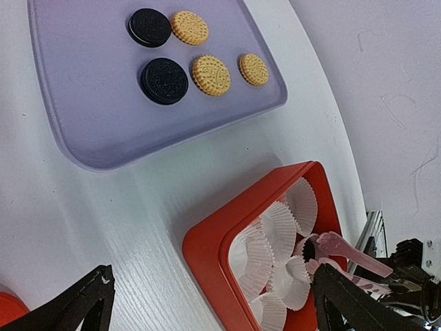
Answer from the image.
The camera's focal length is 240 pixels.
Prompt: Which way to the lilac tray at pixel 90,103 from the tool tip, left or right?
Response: left

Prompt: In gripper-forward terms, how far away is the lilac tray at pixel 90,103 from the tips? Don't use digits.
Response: one hundred ten millimetres

